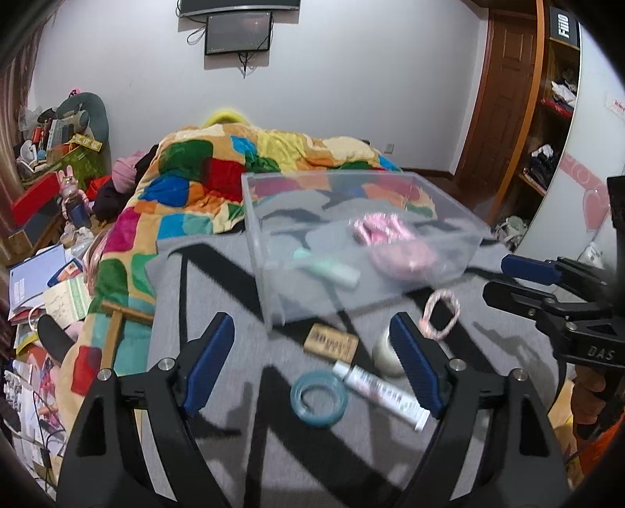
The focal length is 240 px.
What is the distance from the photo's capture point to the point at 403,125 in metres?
1.75

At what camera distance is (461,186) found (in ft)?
6.83

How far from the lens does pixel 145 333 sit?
28.9 cm

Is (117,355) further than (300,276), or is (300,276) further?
(117,355)

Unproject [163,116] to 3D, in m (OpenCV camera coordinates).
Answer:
(-0.984, -0.901, 1.175)

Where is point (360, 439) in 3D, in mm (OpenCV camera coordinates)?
(34, 130, 128)

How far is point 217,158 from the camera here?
1.964ft

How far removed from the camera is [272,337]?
191mm

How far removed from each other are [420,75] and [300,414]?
2.21 metres

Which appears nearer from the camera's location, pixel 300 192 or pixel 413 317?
pixel 413 317

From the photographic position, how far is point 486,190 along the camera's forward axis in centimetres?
175.3

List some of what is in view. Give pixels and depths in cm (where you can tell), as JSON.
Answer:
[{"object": "teal tape ring", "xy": [318, 398]}, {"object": "bagged pink rope", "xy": [385, 231]}, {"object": "patchwork quilt", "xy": [219, 172], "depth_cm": 60.4}, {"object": "brown eraser", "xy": [331, 344], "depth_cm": 18.0}, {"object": "clear plastic bin", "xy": [273, 218]}, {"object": "white tube", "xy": [381, 393], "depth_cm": 14.6}]

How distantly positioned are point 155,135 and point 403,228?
1.70m

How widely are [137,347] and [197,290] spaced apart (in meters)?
0.18

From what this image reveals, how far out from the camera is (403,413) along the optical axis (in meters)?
0.14

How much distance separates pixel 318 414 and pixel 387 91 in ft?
6.59

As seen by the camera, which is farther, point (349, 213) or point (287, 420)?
point (349, 213)

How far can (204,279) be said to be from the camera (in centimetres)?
23.1
